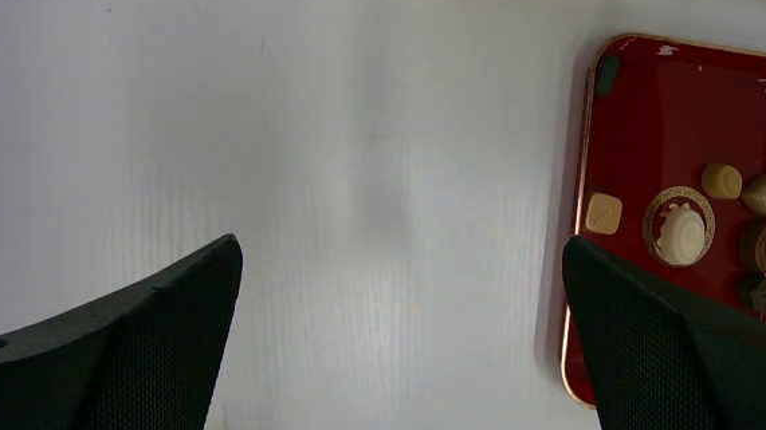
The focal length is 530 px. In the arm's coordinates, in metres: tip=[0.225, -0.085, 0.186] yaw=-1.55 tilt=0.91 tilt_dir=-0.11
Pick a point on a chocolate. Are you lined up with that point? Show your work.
Chocolate: pixel (762, 237)
Where the gripper would land if lowered straight down: (356, 224)
Gap right in the picture ≈ 0.270 m
Gap up in the picture ≈ -0.013 m
Picture right, in the arm's axes = (cos(yaw), sin(yaw)) = (cos(-1.55), sin(-1.55)) = (0.021, -1.000)
Picture up, in the arm's axes = (-sin(yaw), cos(yaw)) = (1.000, 0.021)
Move = gap right × picture right + gap up × picture up = 0.270 × (0.021, -1.000) + (-0.013) × (1.000, 0.021) = (-0.007, -0.270) m
Goal = tip + move = (0.225, -0.085) + (-0.007, -0.270) = (0.218, -0.355) m
Distance to move = √((-0.007)² + (-0.270)²) = 0.270 m
Lined up (within 0.02 m)? 0.270 ≥ 0.02, so no
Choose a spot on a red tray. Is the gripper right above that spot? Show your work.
Red tray: pixel (687, 105)
Where the gripper would land if lowered straight down: (356, 224)
Gap right in the picture ≈ 0.223 m
Gap up in the picture ≈ 0.077 m
Picture right, in the arm's axes = (cos(yaw), sin(yaw)) = (cos(-1.55), sin(-1.55)) = (0.021, -1.000)
Picture up, in the arm's axes = (-sin(yaw), cos(yaw)) = (1.000, 0.021)
Move = gap right × picture right + gap up × picture up = 0.223 × (0.021, -1.000) + 0.077 × (1.000, 0.021) = (0.082, -0.221) m
Goal = tip + move = (0.225, -0.085) + (0.082, -0.221) = (0.307, -0.306) m
Distance to move = √(0.082² + (-0.221)²) = 0.236 m
Lined up (within 0.02 m)? 0.236 ≥ 0.02, so no
